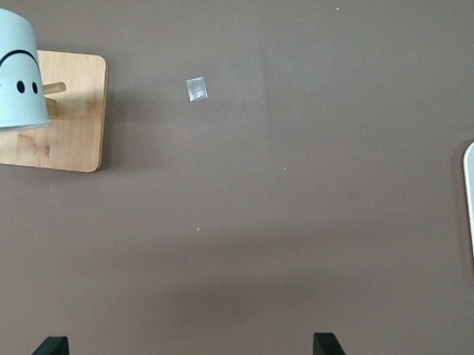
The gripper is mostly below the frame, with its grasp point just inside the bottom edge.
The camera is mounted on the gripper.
**Do the fingers need to come up or go down in the wrist cam's view to aim at the small scrap at <198, 87>?**
up

**How far does the hand need to go straight ahead to be even with the small scrap at <198, 87>? Round it.**
0.41 m

